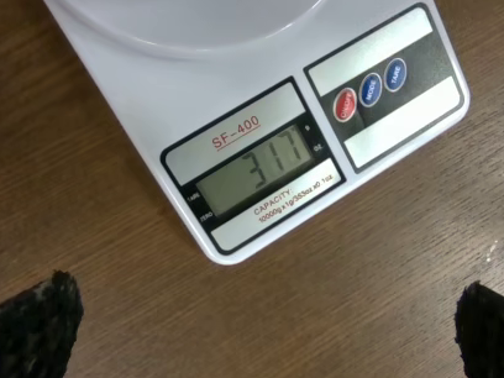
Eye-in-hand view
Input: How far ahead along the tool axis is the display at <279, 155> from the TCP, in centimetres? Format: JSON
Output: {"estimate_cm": 9.3}
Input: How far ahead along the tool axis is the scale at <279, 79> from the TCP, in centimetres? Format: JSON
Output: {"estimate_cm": 10.4}
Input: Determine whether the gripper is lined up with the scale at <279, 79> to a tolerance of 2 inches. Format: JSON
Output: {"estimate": true}
